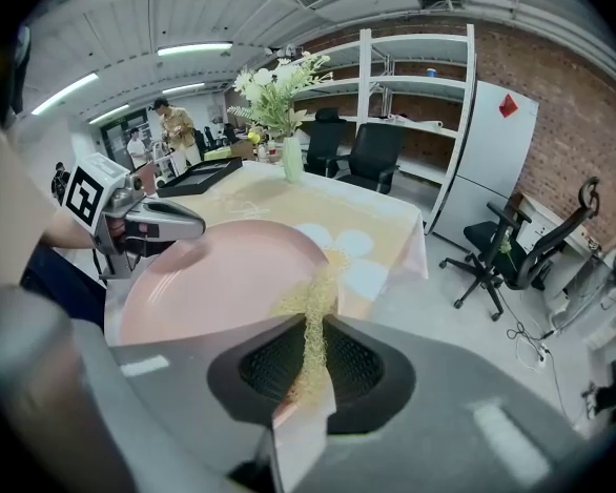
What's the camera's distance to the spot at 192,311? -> That's 6.3 inches.
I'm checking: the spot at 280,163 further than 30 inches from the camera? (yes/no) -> Yes
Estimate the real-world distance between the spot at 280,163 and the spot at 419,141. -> Roughly 66.0 inches.
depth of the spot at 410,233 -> It's about 10.1 inches away.
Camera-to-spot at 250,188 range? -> Maybe 16.8 inches.
